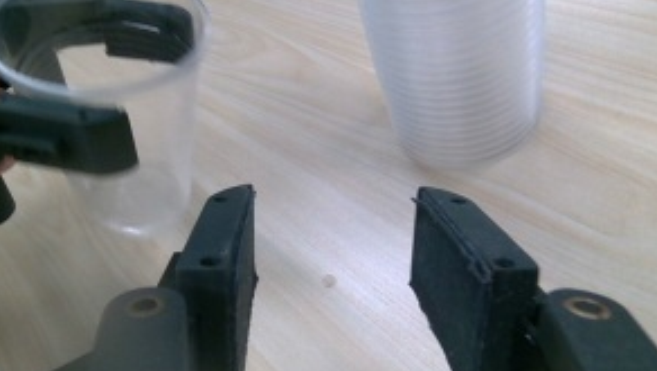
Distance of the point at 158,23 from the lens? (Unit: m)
Approximately 0.186 meters

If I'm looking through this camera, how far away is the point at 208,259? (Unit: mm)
Approximately 75 millimeters

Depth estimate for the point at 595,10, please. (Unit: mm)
Approximately 270 millimeters

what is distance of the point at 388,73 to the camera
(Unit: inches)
Approximately 8.3 inches

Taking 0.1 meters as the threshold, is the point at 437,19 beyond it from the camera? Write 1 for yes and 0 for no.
1

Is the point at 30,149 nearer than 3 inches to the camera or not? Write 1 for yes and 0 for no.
0

